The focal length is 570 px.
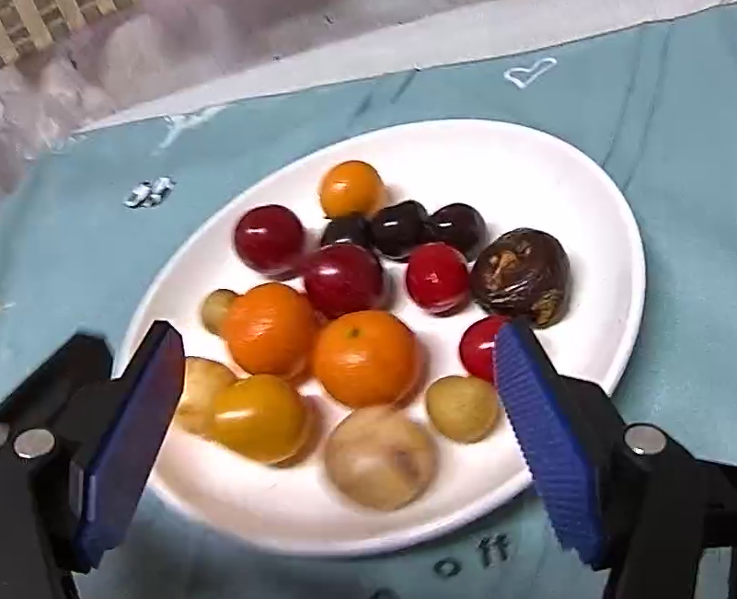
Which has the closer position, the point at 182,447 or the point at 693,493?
the point at 693,493

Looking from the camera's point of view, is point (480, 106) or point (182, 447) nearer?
point (182, 447)

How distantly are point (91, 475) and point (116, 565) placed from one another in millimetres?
204

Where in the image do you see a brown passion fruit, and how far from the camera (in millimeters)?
(522,288), 228 millimeters

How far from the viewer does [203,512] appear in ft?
0.66

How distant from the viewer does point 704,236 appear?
0.22 m

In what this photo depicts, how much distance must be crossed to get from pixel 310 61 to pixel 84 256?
0.993 ft

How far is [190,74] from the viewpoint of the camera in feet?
3.69

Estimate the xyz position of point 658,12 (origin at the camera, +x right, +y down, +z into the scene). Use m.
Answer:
(0.233, -0.212, 0.357)

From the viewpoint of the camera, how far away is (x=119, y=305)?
370mm

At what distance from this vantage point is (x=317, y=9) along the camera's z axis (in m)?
0.97

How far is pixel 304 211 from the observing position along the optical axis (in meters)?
0.34

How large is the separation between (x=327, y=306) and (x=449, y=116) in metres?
0.20

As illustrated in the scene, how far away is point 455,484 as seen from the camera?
0.20 meters

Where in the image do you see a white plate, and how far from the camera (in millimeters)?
(614,228), 226 millimeters

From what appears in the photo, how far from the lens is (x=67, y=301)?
1.299ft

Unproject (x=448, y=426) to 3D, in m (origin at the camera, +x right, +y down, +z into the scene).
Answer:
(0.030, 0.048, 0.206)

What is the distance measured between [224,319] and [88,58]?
46.72 inches
